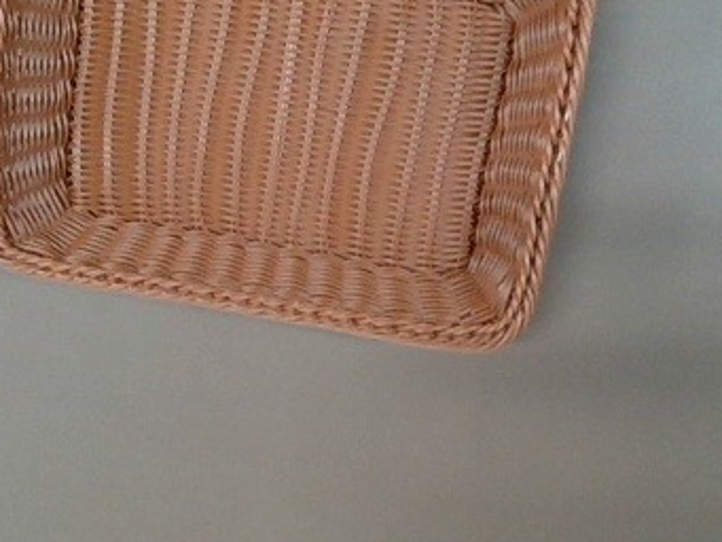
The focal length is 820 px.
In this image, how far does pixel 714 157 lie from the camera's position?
53.0 centimetres

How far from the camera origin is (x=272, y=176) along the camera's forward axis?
537mm

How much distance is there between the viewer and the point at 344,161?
0.534 meters

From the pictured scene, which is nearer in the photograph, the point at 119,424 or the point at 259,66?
the point at 259,66

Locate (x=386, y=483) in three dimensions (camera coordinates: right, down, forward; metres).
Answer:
(0.018, 0.149, 0.567)

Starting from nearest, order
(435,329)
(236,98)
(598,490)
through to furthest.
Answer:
(435,329), (236,98), (598,490)

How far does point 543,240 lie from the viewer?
480mm

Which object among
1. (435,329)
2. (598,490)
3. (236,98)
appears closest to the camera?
(435,329)

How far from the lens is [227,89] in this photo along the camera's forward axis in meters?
0.529

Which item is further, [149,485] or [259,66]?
[149,485]

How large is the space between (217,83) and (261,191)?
0.074 meters

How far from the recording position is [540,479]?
1.850 ft

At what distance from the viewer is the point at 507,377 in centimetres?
55.4

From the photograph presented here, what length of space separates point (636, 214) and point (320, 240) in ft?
0.676

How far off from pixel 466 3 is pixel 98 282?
0.930 ft

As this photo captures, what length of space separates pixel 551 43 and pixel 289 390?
0.277 metres

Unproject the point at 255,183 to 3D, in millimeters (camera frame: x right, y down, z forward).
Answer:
(-69, -57, 539)

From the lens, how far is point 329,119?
53.0 cm

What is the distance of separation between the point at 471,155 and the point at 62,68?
0.266 meters

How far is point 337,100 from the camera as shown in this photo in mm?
527

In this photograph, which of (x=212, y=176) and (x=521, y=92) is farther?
(x=212, y=176)

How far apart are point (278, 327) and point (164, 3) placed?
220mm

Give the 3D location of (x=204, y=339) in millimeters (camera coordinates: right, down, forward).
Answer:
(-107, 47, 556)
